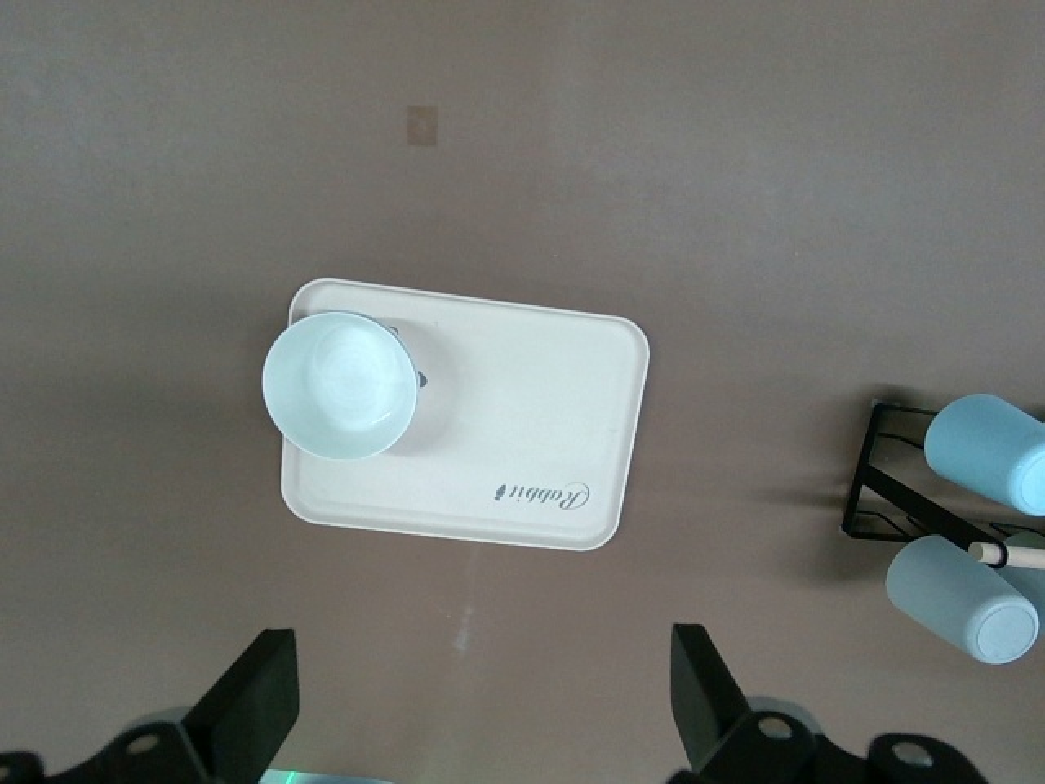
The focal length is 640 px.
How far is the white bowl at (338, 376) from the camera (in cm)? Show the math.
Actual size ≈ 11.8 cm
Edges: (263, 385), (417, 385)
Size in the image = 417 - 263 = 154 px
Depth = focal length · actual size / size in the image = 640 · 11.8 / 154 = 49.0 cm
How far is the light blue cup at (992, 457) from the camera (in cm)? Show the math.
Actual size ≈ 6.9 cm
Edges: (977, 493), (1015, 407)
Size in the image = √((1015 - 977)² + (493 - 407)²) = 94 px
Depth = focal length · actual size / size in the image = 640 · 6.9 / 94 = 47.0 cm
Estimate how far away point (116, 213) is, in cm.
50.7
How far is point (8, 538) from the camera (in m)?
0.568
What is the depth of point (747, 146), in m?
0.520
